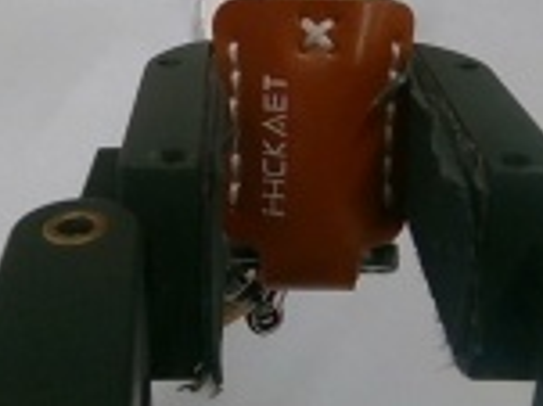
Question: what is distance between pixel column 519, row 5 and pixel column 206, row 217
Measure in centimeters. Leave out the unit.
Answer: 30.6

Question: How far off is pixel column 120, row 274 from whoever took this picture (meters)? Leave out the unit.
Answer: 0.069

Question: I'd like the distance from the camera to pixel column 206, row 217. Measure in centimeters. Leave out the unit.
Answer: 7.8

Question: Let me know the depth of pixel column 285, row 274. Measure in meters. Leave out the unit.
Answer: 0.103

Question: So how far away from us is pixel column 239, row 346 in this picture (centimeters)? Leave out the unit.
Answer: 30.0

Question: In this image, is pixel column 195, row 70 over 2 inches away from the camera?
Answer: yep

